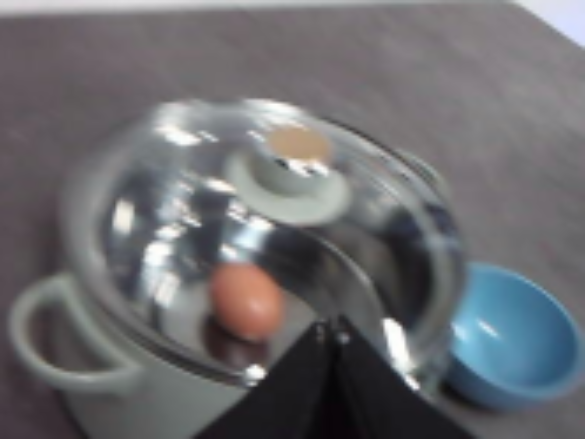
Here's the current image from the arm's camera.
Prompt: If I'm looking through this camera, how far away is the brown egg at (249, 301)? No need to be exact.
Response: around 445 mm

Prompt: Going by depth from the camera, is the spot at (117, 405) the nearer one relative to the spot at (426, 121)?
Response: yes

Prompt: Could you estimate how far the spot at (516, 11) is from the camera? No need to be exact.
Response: around 1102 mm

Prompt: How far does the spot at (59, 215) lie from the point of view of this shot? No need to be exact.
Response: around 561 mm

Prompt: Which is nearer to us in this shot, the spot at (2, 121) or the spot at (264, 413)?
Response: the spot at (264, 413)

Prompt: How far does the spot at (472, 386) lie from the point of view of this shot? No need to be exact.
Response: around 461 mm

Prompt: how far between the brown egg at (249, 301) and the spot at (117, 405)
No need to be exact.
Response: around 116 mm

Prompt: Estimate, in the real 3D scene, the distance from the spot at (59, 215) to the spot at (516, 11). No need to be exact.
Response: around 858 mm

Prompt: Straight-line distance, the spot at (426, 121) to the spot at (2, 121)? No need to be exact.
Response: around 449 mm

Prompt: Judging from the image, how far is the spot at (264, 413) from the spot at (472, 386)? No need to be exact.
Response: around 400 mm

